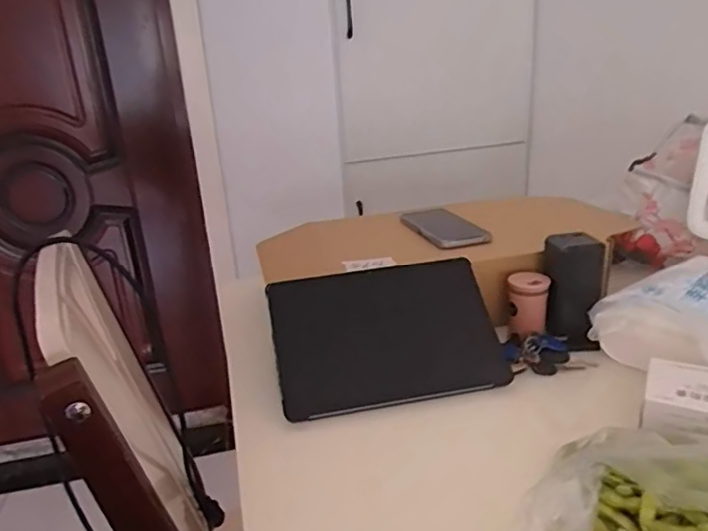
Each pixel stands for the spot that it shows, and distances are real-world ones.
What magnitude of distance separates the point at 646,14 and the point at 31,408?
2288 mm

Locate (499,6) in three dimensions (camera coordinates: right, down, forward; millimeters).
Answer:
(424, -757, 1654)

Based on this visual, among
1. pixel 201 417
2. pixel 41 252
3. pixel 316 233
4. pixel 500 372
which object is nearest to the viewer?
pixel 41 252

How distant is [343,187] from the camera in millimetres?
1596

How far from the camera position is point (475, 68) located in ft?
5.693

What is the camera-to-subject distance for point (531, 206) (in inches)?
33.51

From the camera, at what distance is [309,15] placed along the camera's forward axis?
1624mm

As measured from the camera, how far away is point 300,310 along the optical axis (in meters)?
0.655

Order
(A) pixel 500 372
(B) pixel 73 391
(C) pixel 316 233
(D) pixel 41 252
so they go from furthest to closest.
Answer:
(C) pixel 316 233 → (A) pixel 500 372 → (D) pixel 41 252 → (B) pixel 73 391

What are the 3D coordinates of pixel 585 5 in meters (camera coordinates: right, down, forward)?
(0.644, -0.726, 1.594)

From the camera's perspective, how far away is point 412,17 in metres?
1.586

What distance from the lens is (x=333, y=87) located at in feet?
5.260

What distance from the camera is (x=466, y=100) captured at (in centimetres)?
178.0

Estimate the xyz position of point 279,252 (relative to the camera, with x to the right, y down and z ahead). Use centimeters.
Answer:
(-11.7, -2.1, 86.7)

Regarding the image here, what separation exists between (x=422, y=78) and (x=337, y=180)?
40.7cm

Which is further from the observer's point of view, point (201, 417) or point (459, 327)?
point (201, 417)

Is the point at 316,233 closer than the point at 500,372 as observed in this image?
No

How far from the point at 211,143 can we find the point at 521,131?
3.242 ft

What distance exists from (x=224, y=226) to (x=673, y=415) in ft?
4.309

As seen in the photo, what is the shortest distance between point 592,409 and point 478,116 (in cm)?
137.0

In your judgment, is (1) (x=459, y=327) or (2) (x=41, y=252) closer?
(2) (x=41, y=252)

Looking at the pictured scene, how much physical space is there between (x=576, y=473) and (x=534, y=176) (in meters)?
1.387

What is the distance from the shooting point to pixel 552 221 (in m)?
0.821
